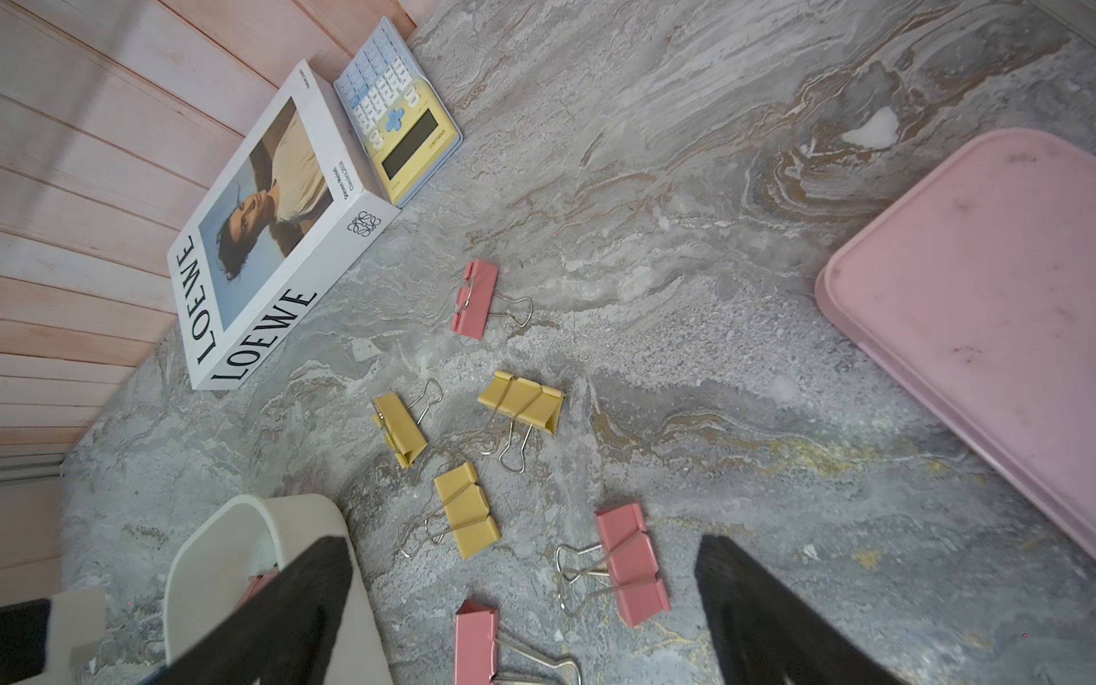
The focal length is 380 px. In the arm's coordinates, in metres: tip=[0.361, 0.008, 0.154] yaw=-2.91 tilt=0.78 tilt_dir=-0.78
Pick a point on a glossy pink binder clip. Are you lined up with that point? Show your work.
Glossy pink binder clip: pixel (625, 564)
Spot straight below the gripper: (646, 474)
Offset right in the picture ≈ -0.009 m
Offset up in the picture ≈ -0.042 m
Picture right, in the arm's axes = (cos(yaw), sin(yaw)) = (cos(-2.91), sin(-2.91)) = (-0.973, -0.230)
Picture up, in the arm's axes = (-sin(yaw), cos(yaw)) = (0.230, -0.973)
Move = offset right × picture right + offset up × picture up = -0.009 × (-0.973, -0.230) + (-0.042) × (0.230, -0.973) = (-0.001, 0.043) m
New position = tip + move = (0.361, 0.008) + (-0.001, 0.043) = (0.360, 0.051) m
Length of the move = √((-0.001)² + 0.043²) = 0.043 m
Lined up (within 0.02 m)? 0.043 ≥ 0.02, so no
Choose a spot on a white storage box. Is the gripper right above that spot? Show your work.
White storage box: pixel (291, 215)
Spot straight below the gripper: (646, 474)
Offset right in the picture ≈ -0.287 m
Offset up in the picture ≈ 0.191 m
Picture right, in the arm's axes = (cos(yaw), sin(yaw)) = (cos(-2.91), sin(-2.91)) = (-0.973, -0.230)
Picture up, in the arm's axes = (-sin(yaw), cos(yaw)) = (0.230, -0.973)
Move = offset right × picture right + offset up × picture up = -0.287 × (-0.973, -0.230) + 0.191 × (0.230, -0.973) = (0.323, -0.120) m
New position = tip + move = (0.361, 0.008) + (0.323, -0.120) = (0.684, -0.112) m
Length of the move = √(0.323² + (-0.120)²) = 0.345 m
Lined up (within 0.02 m)? 0.345 ≥ 0.02, so no
